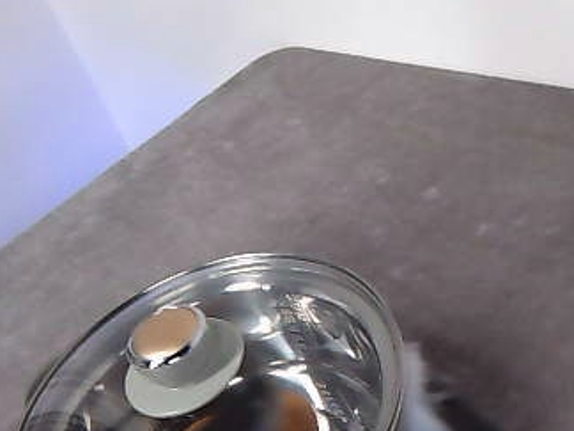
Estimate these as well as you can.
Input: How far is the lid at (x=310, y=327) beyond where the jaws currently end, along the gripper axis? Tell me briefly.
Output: Approx. 365 mm.
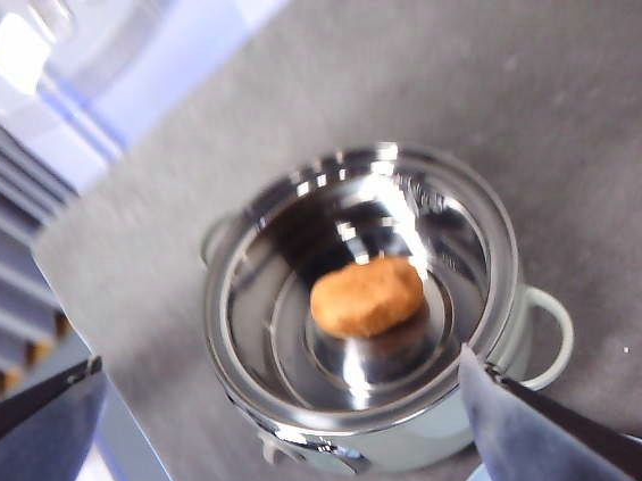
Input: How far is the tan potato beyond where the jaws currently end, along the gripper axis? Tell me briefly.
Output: Approx. 245 mm.
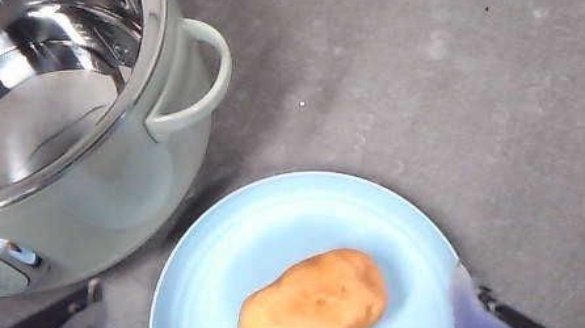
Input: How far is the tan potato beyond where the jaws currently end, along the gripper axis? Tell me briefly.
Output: Approx. 171 mm.
